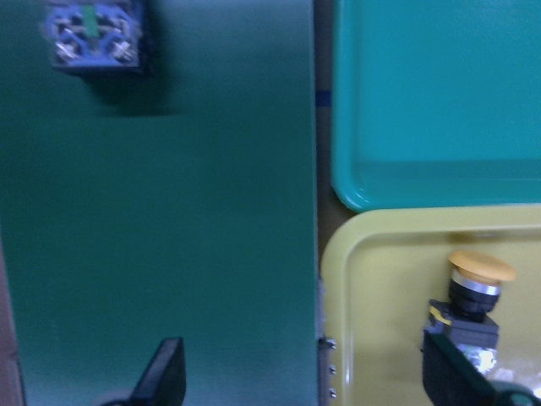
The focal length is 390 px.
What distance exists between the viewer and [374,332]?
0.272 m

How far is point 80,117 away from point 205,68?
0.061 metres

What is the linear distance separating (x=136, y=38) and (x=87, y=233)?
9.2 centimetres

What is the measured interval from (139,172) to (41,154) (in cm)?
4.5

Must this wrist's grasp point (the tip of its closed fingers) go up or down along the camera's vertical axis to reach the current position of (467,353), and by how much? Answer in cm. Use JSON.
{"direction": "down", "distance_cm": 3.3}

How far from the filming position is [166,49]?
174 millimetres

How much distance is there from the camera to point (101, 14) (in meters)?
0.154

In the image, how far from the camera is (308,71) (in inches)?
6.98

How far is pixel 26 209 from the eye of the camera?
18.3cm

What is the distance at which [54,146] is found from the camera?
179 millimetres

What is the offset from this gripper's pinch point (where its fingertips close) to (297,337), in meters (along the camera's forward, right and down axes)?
(0.038, 0.001, 0.010)

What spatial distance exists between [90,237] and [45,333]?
0.055m

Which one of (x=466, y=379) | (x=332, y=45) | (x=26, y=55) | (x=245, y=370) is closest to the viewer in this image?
(x=466, y=379)

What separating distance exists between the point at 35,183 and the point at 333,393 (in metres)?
0.183

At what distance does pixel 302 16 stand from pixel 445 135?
0.132 metres

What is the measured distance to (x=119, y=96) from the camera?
17.7 cm

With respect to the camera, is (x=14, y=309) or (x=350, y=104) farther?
(x=350, y=104)

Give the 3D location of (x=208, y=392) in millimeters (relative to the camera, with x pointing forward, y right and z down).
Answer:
(201, -33, 97)

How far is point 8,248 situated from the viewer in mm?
185

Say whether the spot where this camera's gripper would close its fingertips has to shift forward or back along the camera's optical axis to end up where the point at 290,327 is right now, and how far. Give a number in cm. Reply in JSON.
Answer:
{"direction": "forward", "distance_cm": 3.7}

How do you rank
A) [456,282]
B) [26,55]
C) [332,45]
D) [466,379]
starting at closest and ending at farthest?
[466,379]
[26,55]
[332,45]
[456,282]

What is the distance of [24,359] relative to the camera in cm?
19.4

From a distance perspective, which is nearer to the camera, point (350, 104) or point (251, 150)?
point (251, 150)

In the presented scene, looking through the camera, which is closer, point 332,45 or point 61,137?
point 61,137

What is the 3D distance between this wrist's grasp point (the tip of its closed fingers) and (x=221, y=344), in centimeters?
5.4

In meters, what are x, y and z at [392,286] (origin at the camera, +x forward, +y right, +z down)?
(0.267, 0.082, 0.057)

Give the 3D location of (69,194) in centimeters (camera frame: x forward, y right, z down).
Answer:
(18.3, -9.4, -0.4)
